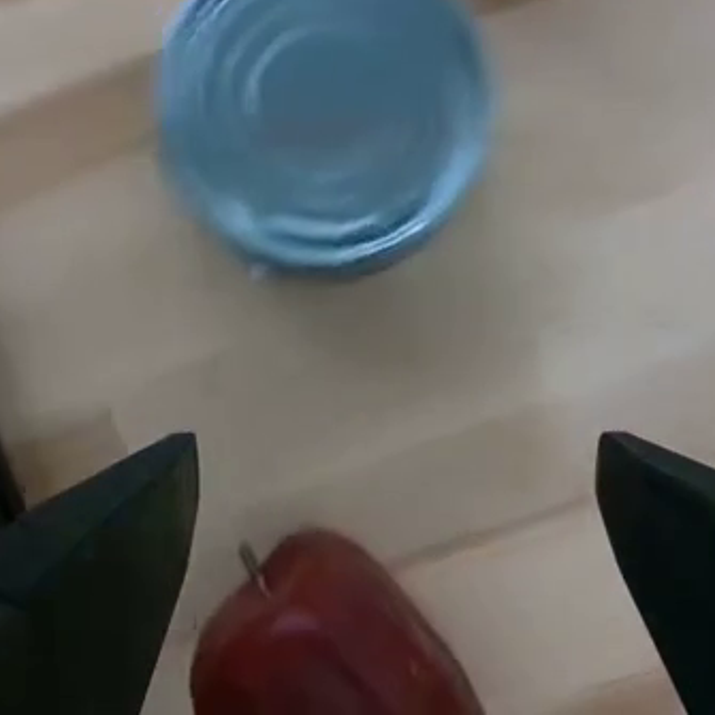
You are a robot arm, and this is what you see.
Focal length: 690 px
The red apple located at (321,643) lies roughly 72 millimetres from the fingertips.
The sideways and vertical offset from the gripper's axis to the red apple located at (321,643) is 14 millimetres to the left and 65 millimetres down.
